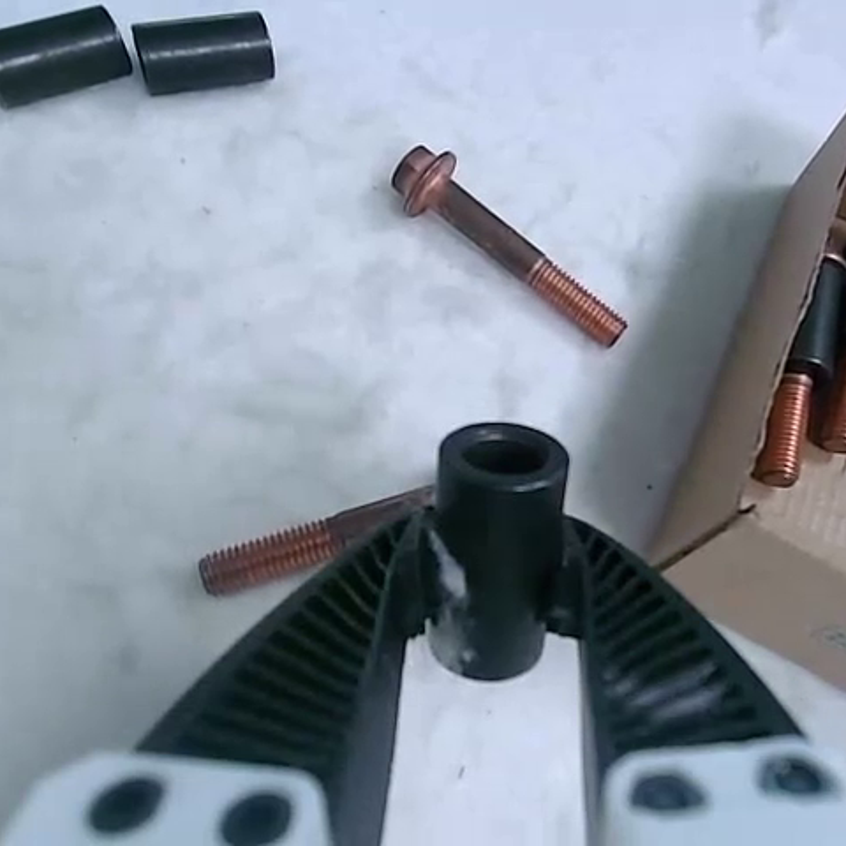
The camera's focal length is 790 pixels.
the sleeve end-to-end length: 4.2 cm.
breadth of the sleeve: 2.1 cm.
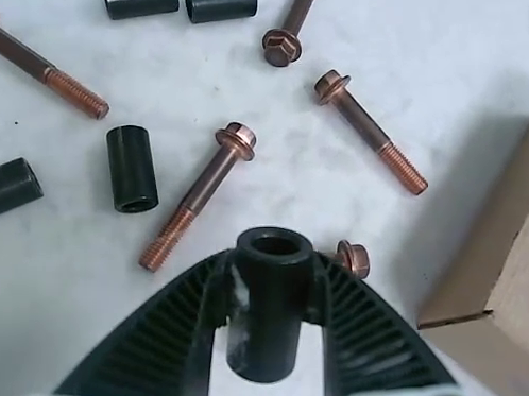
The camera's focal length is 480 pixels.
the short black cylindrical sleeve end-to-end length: 4.1 cm.
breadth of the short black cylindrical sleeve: 1.9 cm.
